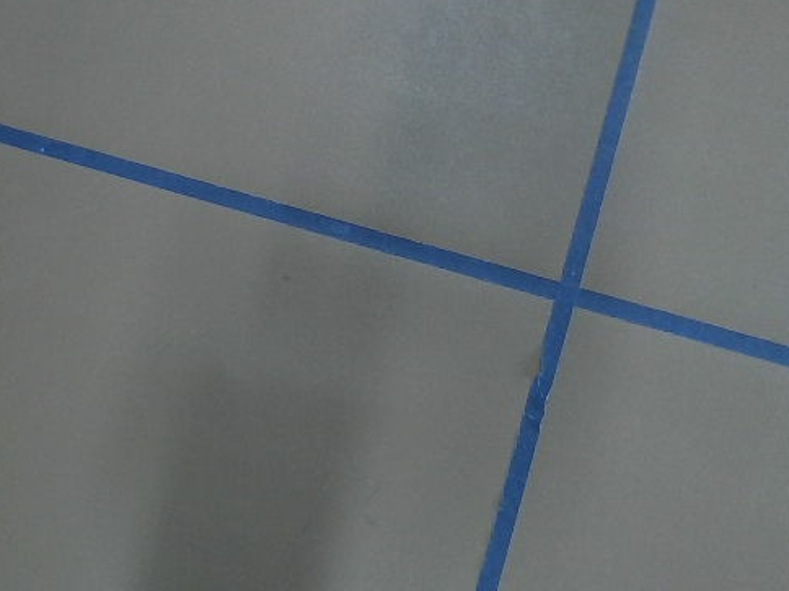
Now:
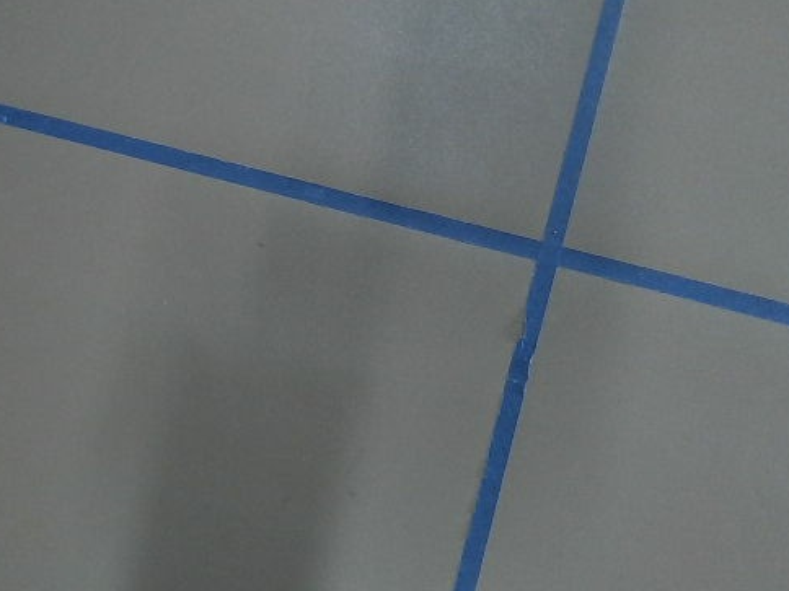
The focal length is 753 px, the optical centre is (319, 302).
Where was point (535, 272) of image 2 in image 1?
[552, 312]
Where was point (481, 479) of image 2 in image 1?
[497, 512]
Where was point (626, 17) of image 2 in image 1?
[644, 67]
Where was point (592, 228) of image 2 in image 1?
[609, 271]
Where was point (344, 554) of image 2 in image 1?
[362, 582]
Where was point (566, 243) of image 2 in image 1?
[583, 284]
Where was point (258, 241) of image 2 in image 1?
[285, 274]
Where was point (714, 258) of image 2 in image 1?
[726, 302]
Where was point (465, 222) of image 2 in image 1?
[485, 261]
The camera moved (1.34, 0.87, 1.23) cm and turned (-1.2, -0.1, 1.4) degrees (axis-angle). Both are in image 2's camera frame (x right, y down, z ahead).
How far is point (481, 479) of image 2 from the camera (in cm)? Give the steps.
Match in image 1: (497, 512)
Lens distortion: small
Without the rotation = (497, 512) rotated by (1.2, 0.1, -1.4) degrees = (502, 491)
Parallax in x = 502 − 481 = 21 px
Pixels from centre = 502 − 319 = 183 px
Depth = (focal length × move right − pixels from centre × move ahead) / parallax = (753 × 1.34 − 183 × 1.23) / 21 = (1009.02 − 225.09) / 21 = 783.93 / 21 = 37.3 cm
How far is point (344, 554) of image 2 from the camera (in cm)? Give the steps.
Match in image 1: (362, 582)
Lens distortion: small
Without the rotation = (362, 582) rotated by (1.2, 0.1, -1.4) degrees = (370, 563)
Parallax in x = 370 − 344 = 26 px
Pixels from centre = 370 − 319 = 51 px
Depth = (focal length × move right − pixels from centre × move ahead) / parallax = (753 × 1.34 − 51 × 1.23) / 26 = (1009.02 − 62.73) / 26 = 946.29 / 26 = 36.4 cm
